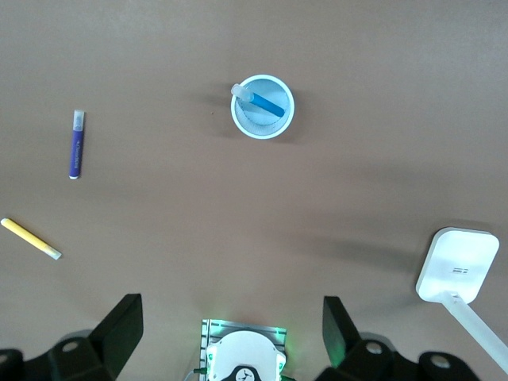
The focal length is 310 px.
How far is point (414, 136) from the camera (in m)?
0.533
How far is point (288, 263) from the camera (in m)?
0.637
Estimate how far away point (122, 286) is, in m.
0.681
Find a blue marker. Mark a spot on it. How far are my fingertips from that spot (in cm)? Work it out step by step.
Where the fingertips would meet: at (235, 303), depth ~ 16.4 cm
Blue marker: at (76, 148), depth ~ 56.6 cm
Ahead = object depth - fingertip depth = 56.6 - 16.4 = 40.2 cm
Right of the fingertips ~ -32.2 cm
Down from the fingertips ~ -13.9 cm
Total distance = sqrt(ahead**2 + right**2 + down**2) = sqrt(40.2**2 + (-32.2)**2 + (-13.9)**2) = 53.3 cm
